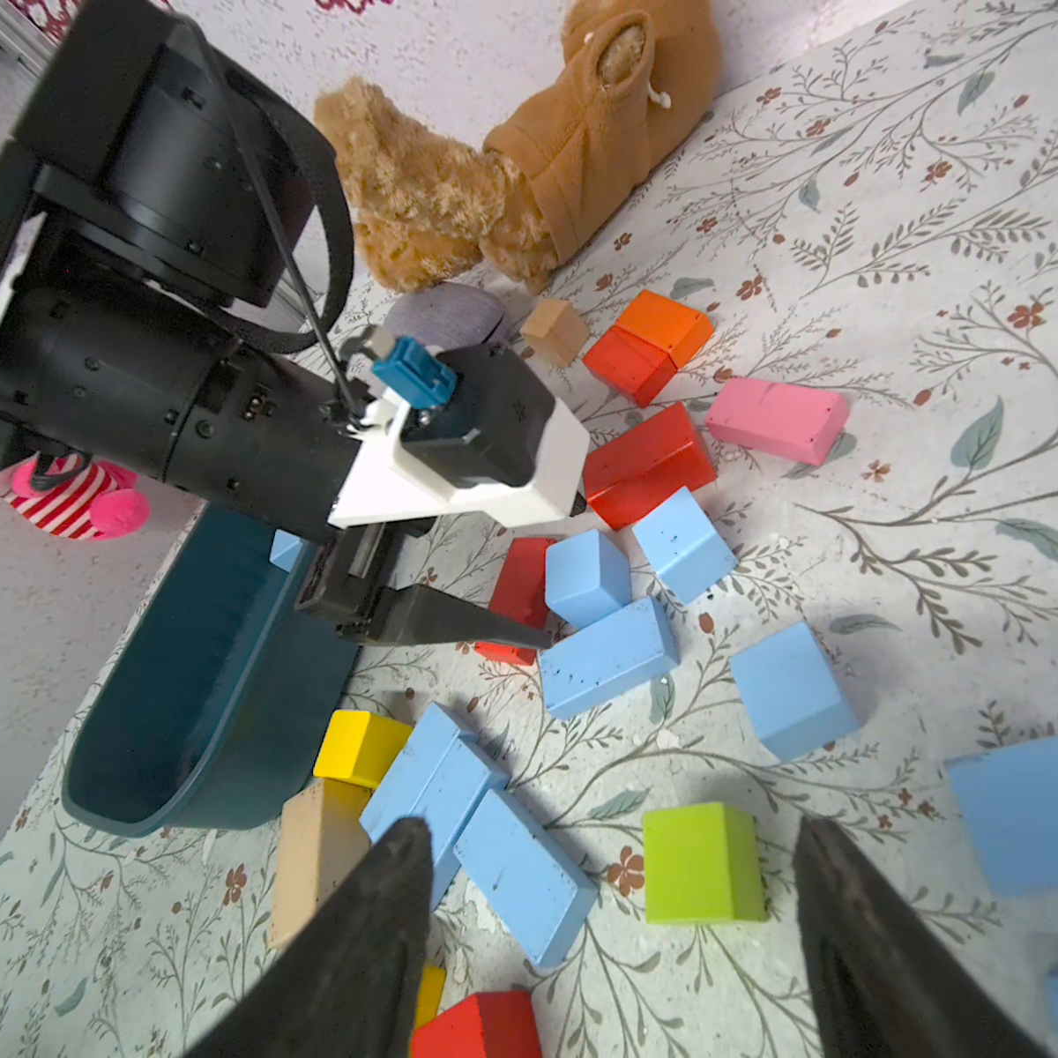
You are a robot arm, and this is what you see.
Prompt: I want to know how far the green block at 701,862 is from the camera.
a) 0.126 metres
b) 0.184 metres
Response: b) 0.184 metres

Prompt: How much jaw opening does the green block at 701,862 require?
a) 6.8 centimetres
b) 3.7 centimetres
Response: b) 3.7 centimetres

